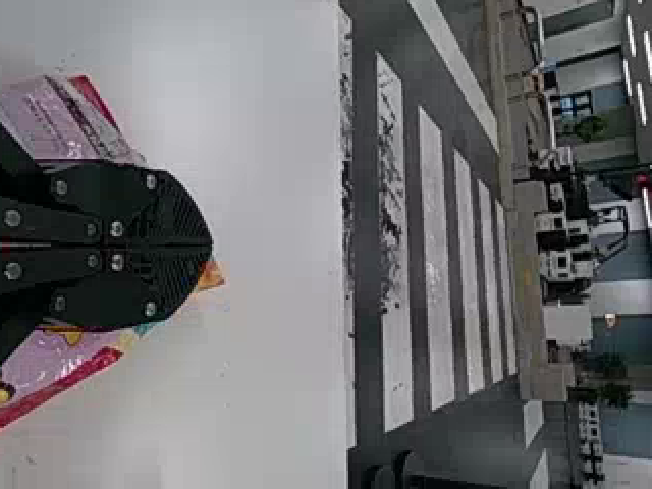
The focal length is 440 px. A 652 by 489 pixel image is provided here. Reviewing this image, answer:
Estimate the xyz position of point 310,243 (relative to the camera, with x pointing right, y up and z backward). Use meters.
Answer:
(-0.018, 0.001, -0.551)

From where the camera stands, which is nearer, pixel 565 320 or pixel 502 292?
pixel 502 292

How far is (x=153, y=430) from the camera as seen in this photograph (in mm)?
341

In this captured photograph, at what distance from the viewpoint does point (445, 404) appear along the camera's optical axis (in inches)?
124.20

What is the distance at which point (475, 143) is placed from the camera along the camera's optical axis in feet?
16.548

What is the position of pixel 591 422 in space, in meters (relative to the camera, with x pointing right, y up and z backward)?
(7.822, -5.253, -12.646)

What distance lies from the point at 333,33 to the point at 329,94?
0.359 ft

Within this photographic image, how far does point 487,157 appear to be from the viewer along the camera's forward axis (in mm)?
5604

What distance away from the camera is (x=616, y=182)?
18.428 feet

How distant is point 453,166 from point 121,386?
4.085 metres

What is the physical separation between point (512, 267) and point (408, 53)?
3908mm

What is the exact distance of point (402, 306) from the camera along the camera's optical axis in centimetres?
269.1

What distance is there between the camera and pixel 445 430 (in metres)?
3.124

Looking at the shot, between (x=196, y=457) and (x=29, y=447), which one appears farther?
(x=196, y=457)

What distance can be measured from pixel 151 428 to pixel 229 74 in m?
0.341

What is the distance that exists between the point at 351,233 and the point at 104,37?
1921 mm

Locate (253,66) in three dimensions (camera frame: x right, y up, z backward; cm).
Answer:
(-8.0, 19.9, -49.6)

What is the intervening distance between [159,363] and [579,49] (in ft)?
55.669

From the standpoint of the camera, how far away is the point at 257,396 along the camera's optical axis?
441 mm

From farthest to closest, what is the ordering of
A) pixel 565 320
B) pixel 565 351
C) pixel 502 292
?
1. pixel 565 351
2. pixel 565 320
3. pixel 502 292

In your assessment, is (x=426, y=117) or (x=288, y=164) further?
(x=426, y=117)

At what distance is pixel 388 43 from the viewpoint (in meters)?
2.966

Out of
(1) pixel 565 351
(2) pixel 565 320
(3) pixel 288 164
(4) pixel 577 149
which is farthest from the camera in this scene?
(4) pixel 577 149
